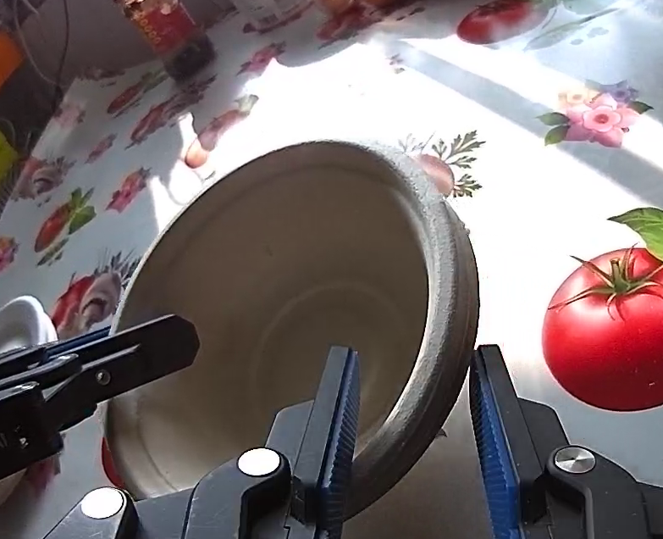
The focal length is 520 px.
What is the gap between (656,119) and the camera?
0.684ft

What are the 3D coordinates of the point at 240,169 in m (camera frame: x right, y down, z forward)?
(-0.035, -0.037, 0.191)

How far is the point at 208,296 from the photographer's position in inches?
7.94

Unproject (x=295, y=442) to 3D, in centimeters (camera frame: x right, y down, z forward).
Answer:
(-0.7, 3.1, 9.1)

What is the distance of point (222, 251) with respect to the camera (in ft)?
0.660

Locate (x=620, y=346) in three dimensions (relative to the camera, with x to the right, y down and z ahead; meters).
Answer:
(0.101, 0.029, 0.164)

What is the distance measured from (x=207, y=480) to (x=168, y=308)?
0.124m

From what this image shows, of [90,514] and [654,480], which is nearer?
[90,514]

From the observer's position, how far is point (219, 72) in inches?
20.81

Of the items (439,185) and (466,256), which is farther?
(439,185)

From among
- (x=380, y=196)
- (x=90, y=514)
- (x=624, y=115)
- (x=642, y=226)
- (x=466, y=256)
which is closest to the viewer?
(x=90, y=514)

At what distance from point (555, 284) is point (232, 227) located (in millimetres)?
129

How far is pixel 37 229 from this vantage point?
1.815 feet

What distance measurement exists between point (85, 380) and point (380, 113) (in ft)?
0.812

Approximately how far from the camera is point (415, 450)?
110 millimetres

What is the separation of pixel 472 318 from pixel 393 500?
95 mm

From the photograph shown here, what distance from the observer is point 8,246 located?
0.562m

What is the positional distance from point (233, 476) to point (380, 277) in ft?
0.355

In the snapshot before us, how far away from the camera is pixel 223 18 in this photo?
67.8cm

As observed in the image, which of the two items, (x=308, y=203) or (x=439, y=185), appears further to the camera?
(x=439, y=185)

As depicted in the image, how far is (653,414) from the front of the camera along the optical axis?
14.4 centimetres

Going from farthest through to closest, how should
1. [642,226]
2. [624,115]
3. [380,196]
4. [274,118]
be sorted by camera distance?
[274,118]
[624,115]
[642,226]
[380,196]

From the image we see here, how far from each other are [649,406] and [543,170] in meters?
0.126
